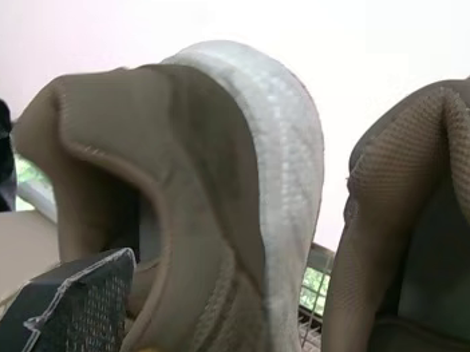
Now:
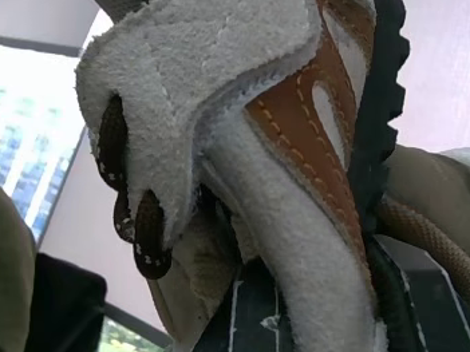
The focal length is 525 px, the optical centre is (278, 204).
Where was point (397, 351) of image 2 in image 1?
on the gripper
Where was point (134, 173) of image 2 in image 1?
on the gripper
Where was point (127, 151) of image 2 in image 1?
on the gripper
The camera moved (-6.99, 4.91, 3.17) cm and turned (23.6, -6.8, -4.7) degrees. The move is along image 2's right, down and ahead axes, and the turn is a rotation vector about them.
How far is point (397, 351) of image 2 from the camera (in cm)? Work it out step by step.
Same point in image 1: it moves with the camera, so can't triangulate
Depth by eye ≈ 6.2 cm
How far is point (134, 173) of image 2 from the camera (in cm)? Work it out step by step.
Same point in image 1: it moves with the camera, so can't triangulate
Depth by eye ≈ 7.0 cm
